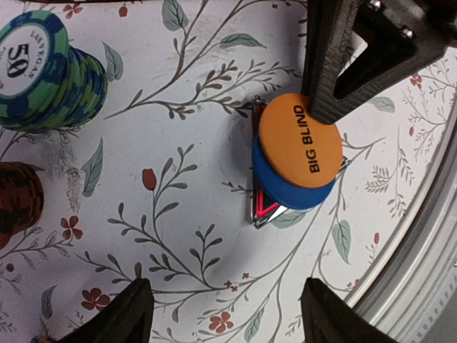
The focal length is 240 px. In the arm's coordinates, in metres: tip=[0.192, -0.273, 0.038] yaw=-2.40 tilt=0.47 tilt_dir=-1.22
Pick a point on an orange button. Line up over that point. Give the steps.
Orange button: pixel (302, 146)
Spot straight below the gripper: (215, 261)
Offset right in the image: about 0.040 m
Offset up in the image: about 0.061 m
Image right, in the arm's axes = (cos(yaw), sin(yaw)) = (cos(-2.40), sin(-2.40)) = (-0.737, -0.675)
Image up, in the arm's axes = (-sin(yaw), cos(yaw)) = (0.675, -0.737)
Move = offset right * image right + offset up * image up = 0.040 * (-0.737, -0.675) + 0.061 * (0.675, -0.737) = (0.012, -0.072) m
New position = tip + move = (0.192, -0.273) + (0.012, -0.072) = (0.204, -0.345) m
Distance to move = sqrt(0.012^2 + (-0.072)^2) = 0.073 m
Lined up before the move (within 0.02 m)? 0.073 >= 0.02, so no
